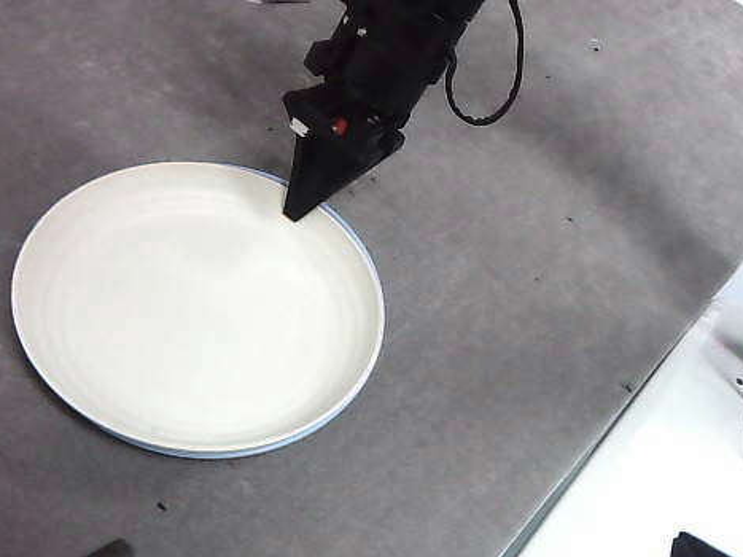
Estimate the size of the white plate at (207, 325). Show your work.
Actual size ≈ 21.6 cm
Edge pixels: (12, 301), (383, 317)
Size in the image = √((383 − 12)² + (317 − 301)²) = 371 px
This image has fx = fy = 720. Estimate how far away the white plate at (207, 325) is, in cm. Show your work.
Distance from the camera = focal length × actual size / size in the image = 720 × 21.6 / 371 = 41.9 cm
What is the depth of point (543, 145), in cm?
63.4
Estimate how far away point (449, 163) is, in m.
0.59
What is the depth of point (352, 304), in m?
0.48
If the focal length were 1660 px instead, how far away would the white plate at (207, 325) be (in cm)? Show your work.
Distance from the camera = focal length × actual size / size in the image = 1660 × 21.6 / 371 = 96.6 cm
